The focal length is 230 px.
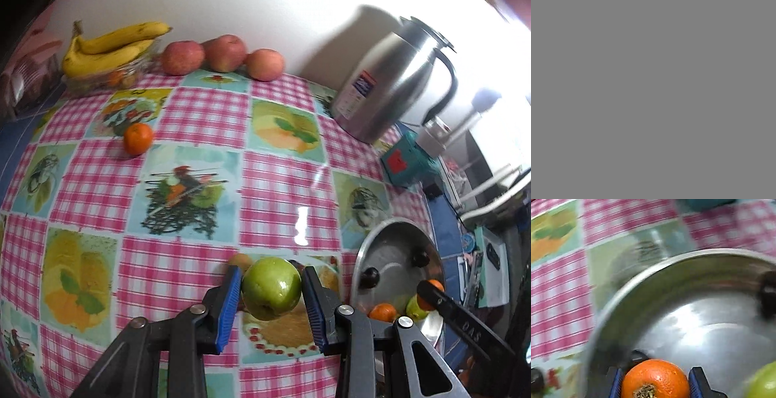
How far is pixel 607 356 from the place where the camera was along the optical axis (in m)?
0.184

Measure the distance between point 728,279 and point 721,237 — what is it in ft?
0.212

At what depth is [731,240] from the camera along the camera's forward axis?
0.780 ft

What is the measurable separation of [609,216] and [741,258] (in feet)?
0.599

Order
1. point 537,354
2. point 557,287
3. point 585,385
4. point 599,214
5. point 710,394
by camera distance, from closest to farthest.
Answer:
1. point 710,394
2. point 585,385
3. point 537,354
4. point 557,287
5. point 599,214

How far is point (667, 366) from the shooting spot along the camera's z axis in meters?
0.109

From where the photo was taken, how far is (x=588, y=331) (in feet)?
0.721

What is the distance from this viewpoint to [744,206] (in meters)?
0.260

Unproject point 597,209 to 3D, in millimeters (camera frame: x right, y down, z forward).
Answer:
(-79, -128, 300)

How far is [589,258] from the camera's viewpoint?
26.1 centimetres

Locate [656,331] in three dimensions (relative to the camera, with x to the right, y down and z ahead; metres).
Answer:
(0.003, 0.030, 0.206)

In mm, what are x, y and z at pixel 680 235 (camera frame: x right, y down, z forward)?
(31, -73, 253)

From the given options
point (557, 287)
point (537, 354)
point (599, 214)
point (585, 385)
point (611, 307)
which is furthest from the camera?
point (599, 214)

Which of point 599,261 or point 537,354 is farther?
point 599,261

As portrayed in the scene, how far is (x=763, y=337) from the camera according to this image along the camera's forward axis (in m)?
0.187

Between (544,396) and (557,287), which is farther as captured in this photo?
(557,287)

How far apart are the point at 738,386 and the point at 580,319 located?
166mm

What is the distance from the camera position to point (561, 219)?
0.308 m

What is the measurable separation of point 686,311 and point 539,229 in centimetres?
25.8

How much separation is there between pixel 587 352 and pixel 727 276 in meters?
0.141

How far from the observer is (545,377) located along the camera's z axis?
20.6 cm

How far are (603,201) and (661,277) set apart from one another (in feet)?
0.598

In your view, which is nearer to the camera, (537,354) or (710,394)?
(710,394)
